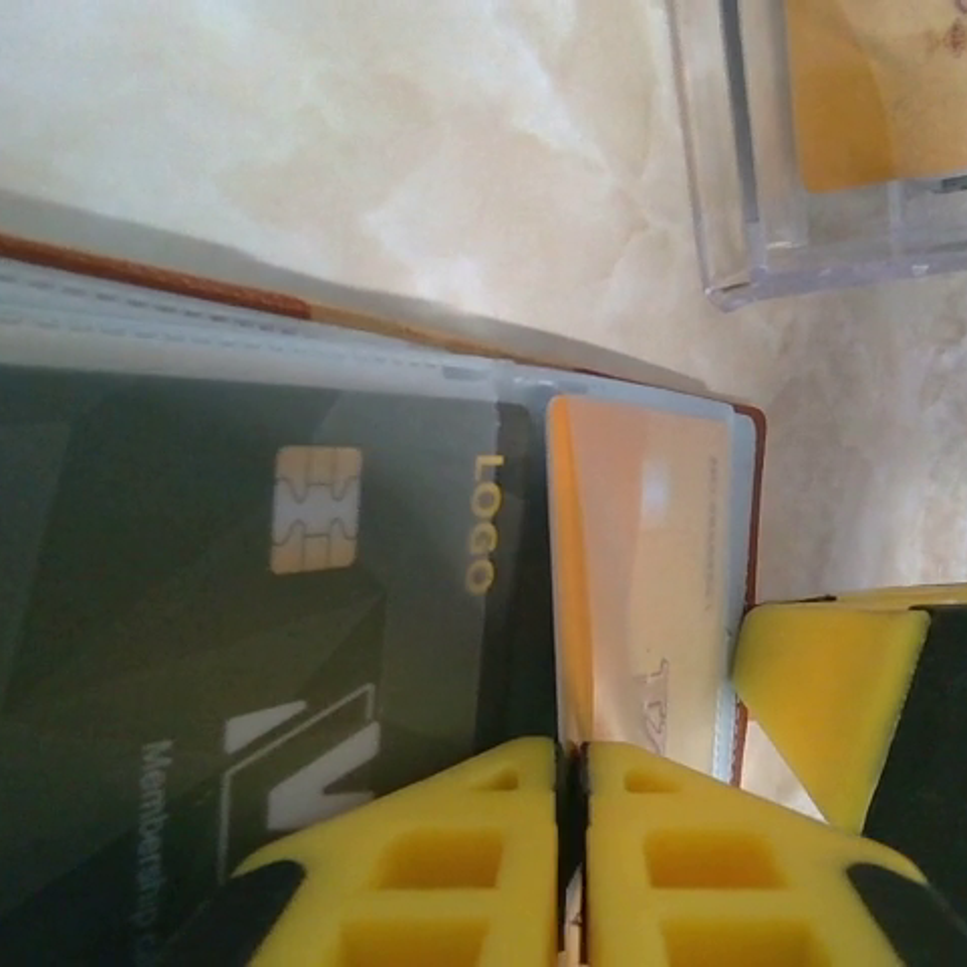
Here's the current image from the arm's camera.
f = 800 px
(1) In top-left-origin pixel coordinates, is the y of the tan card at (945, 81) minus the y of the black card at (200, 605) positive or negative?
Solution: Negative.
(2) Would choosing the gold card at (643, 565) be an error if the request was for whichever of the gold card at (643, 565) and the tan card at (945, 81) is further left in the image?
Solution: No.
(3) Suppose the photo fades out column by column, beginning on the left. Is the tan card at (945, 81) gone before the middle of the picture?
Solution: No.
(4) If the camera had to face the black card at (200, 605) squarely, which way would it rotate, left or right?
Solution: Left.
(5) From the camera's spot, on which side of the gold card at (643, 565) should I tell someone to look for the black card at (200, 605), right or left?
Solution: Left.
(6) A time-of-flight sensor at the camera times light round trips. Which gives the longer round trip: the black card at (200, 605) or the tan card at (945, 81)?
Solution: The tan card.
